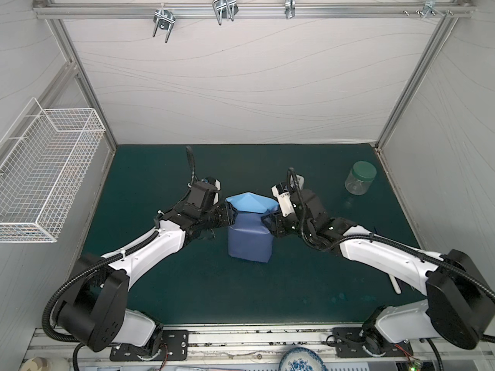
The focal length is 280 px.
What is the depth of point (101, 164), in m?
1.202
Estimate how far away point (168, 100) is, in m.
1.102
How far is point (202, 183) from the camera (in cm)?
71.9
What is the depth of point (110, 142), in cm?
122.9
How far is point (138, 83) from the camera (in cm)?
103.5
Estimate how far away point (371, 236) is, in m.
0.555
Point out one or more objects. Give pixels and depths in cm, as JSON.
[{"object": "green lid clear jar", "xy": [359, 181], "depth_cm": 102.7}]
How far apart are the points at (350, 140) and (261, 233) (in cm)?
70.1
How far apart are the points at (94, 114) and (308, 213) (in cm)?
63.0
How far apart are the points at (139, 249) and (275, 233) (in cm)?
37.6
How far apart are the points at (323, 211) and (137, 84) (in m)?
0.797
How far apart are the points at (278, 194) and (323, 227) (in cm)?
15.9
